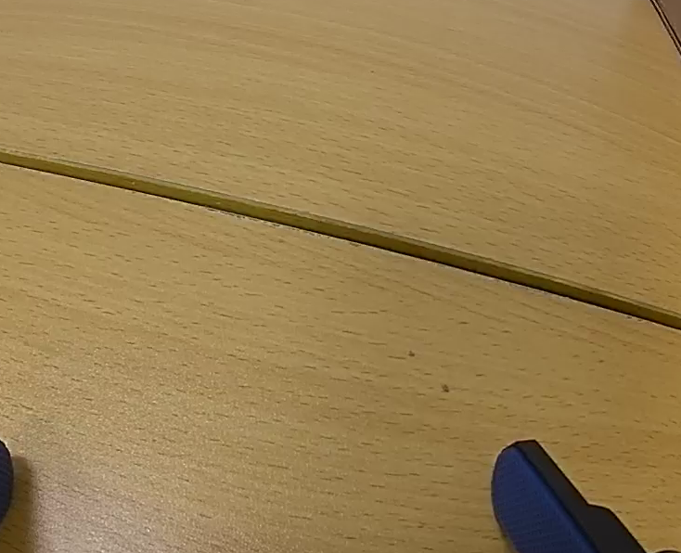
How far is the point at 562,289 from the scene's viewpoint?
15.2cm

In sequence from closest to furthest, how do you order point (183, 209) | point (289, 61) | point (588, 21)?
point (183, 209) < point (289, 61) < point (588, 21)

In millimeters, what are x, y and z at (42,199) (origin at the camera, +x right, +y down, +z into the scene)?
(-86, -22, 148)

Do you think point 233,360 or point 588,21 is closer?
point 233,360

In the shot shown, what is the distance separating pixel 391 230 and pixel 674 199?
0.380 ft

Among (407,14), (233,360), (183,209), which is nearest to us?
(233,360)

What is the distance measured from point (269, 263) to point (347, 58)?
0.100m

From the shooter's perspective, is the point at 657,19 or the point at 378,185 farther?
the point at 657,19

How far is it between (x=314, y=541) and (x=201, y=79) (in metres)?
0.152

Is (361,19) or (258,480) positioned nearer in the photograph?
(258,480)

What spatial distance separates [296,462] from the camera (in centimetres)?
11.4

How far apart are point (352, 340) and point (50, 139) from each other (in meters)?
0.115

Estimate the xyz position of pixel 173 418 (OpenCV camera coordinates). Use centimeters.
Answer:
(-3.5, 3.1, 11.6)

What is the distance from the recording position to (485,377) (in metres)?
0.132

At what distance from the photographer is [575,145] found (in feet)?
0.627

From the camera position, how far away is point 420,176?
0.551ft

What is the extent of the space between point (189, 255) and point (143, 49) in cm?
10.2

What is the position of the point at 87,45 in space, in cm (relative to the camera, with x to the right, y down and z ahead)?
(-9.7, -9.2, 19.6)

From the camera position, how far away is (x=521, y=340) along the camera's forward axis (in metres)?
0.140

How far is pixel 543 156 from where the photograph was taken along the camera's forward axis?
7.23 inches

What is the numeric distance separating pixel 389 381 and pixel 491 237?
0.182 feet

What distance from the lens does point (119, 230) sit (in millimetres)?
144

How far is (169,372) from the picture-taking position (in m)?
0.122
